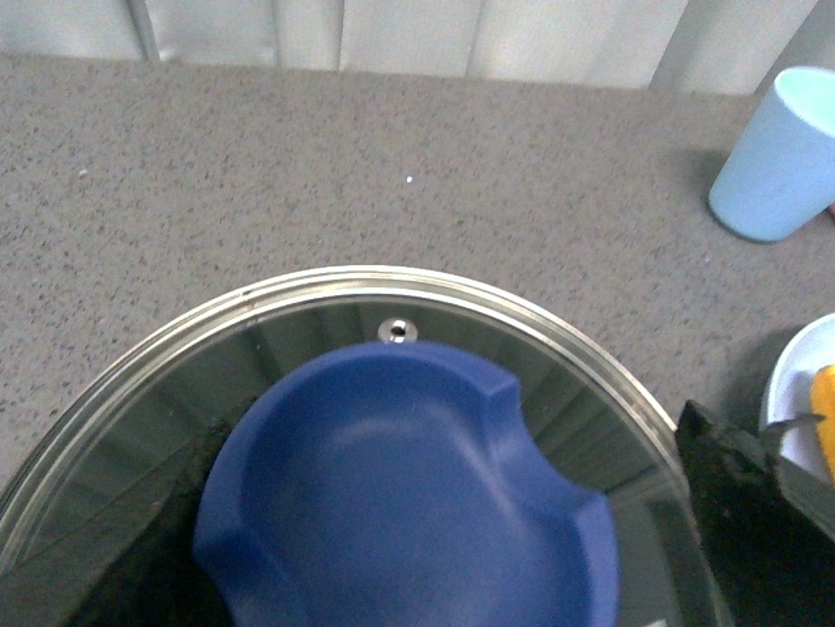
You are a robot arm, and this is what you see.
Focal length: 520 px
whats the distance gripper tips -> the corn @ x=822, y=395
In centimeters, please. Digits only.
22.8
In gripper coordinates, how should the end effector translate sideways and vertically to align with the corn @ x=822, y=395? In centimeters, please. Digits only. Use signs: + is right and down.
18.0, 8.3
